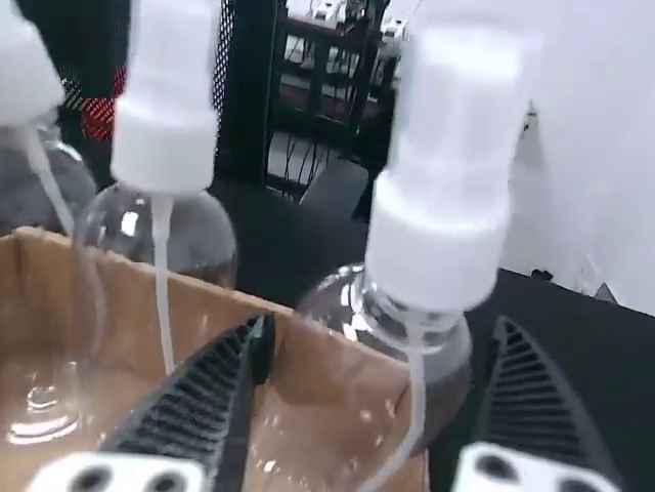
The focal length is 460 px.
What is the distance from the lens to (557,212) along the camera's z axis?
1.49 metres

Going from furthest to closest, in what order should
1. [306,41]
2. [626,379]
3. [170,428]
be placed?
[306,41] > [626,379] > [170,428]

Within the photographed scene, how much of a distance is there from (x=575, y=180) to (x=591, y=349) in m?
1.37

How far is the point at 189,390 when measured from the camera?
9.6cm

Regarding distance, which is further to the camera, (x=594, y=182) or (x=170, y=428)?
(x=594, y=182)

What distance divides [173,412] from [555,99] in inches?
61.84

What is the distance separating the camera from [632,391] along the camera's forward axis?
22.6 cm

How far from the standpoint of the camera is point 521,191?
154.8 cm

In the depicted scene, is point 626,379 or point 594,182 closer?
point 626,379

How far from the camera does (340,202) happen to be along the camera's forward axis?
1.983 ft

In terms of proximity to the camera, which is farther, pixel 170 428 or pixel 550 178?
pixel 550 178

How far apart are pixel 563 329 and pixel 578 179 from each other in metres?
1.35

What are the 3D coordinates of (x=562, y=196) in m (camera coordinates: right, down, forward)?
(0.761, -0.145, 1.468)

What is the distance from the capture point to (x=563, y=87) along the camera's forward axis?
137.9 cm

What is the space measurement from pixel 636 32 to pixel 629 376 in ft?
4.39

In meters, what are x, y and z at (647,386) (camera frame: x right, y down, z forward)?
(0.162, 0.072, 0.230)

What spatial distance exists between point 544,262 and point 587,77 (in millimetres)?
589

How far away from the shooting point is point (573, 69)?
4.420ft

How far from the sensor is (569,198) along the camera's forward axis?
1.46 metres

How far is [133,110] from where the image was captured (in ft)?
0.34

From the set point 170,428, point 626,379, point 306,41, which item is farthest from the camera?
point 306,41

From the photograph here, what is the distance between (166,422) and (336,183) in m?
0.57

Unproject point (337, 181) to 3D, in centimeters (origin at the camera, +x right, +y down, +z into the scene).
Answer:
(2.3, -8.5, 65.1)
